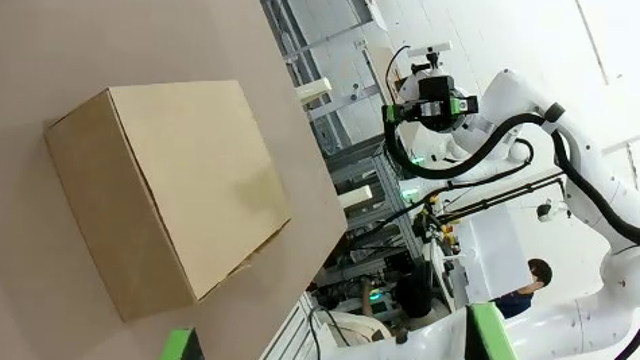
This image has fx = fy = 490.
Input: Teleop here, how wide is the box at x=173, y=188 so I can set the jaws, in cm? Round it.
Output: 18 centimeters
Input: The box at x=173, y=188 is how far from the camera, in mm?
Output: 384 millimeters
